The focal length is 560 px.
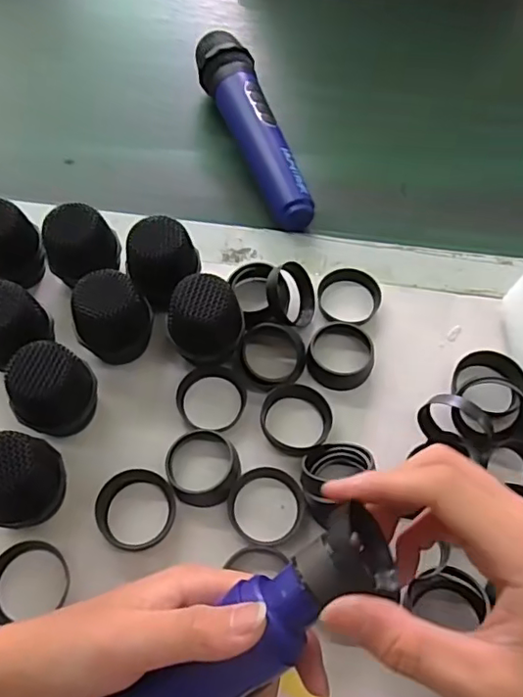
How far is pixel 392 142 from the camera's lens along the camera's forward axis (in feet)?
2.09

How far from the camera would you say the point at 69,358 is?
0.32m

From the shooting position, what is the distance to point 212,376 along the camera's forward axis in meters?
0.37

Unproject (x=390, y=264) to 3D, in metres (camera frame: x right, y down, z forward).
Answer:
(0.095, -0.062, 0.418)

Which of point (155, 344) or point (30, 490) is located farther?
point (155, 344)

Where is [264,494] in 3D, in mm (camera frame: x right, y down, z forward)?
(2, 88, 341)

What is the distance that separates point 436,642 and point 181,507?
0.17 metres

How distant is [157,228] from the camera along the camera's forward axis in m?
0.36

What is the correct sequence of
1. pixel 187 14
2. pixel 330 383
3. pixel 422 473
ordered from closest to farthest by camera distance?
pixel 422 473, pixel 330 383, pixel 187 14

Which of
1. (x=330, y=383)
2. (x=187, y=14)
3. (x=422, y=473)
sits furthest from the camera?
(x=187, y=14)

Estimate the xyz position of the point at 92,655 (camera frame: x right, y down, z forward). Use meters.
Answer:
(-0.067, 0.122, 0.223)

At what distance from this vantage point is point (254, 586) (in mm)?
242

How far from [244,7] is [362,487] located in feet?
1.84

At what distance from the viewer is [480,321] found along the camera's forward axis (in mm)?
399

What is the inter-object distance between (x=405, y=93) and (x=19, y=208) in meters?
0.45

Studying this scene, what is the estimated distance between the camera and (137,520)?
0.32 m

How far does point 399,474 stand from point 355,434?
122 millimetres

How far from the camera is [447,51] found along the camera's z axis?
0.62 meters

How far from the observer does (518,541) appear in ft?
0.69

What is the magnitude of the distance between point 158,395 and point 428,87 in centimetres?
48.1

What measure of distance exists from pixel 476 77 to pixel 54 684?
2.162ft

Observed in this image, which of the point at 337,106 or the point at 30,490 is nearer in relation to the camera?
the point at 30,490

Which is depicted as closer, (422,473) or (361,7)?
(422,473)
